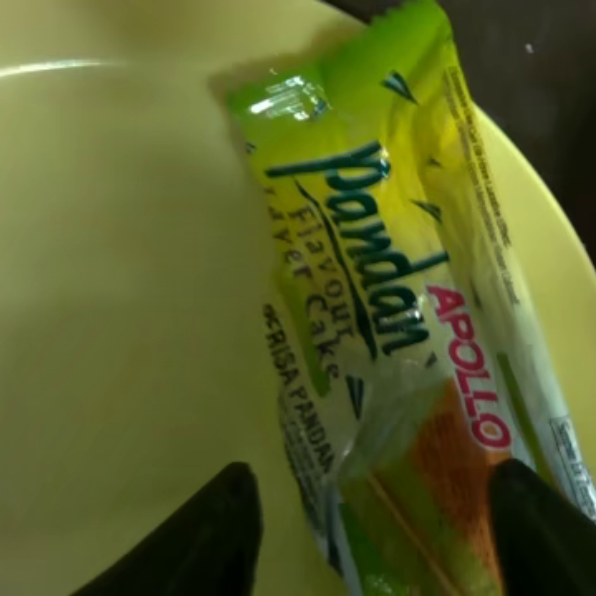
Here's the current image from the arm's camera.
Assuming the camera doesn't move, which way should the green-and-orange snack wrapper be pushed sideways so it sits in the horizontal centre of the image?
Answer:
left
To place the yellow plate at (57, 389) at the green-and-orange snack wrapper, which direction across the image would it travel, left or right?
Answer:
right
